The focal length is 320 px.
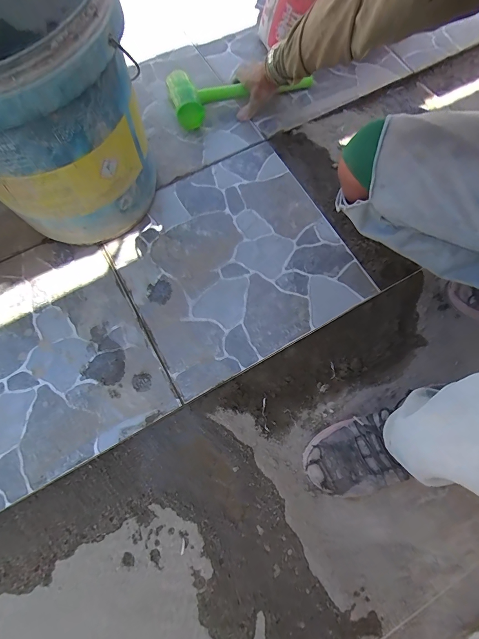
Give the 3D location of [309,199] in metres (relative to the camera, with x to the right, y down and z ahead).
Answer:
(0.143, -0.243, 0.644)

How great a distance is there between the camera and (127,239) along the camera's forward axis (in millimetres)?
607

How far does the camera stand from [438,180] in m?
0.394

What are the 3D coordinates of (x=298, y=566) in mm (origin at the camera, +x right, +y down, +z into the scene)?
(85, 357, 459)

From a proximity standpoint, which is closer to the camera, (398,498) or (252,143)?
(398,498)

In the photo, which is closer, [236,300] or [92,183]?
[92,183]

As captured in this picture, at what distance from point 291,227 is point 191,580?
1.982 feet

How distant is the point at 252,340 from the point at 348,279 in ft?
0.705

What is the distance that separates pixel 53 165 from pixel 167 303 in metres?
0.262

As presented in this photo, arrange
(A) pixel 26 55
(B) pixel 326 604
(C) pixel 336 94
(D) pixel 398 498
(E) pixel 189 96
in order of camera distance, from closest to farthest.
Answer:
(A) pixel 26 55, (B) pixel 326 604, (D) pixel 398 498, (E) pixel 189 96, (C) pixel 336 94

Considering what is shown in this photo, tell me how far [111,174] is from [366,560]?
2.294ft

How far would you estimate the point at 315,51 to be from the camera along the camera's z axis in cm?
46.5

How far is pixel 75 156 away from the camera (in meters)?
0.423

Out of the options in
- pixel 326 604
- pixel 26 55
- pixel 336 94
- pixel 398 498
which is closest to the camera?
pixel 26 55

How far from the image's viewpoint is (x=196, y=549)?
46.8 cm

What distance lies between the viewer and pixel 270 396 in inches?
21.38

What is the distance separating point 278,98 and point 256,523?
2.687ft

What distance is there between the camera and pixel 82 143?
0.413 m

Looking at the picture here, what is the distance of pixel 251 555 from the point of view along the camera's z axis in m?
0.466

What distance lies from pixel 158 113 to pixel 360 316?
61.7 centimetres

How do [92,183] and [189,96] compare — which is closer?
[92,183]

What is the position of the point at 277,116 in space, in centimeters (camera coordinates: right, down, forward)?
(8.3, -44.2, 69.2)

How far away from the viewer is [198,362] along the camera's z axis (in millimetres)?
546
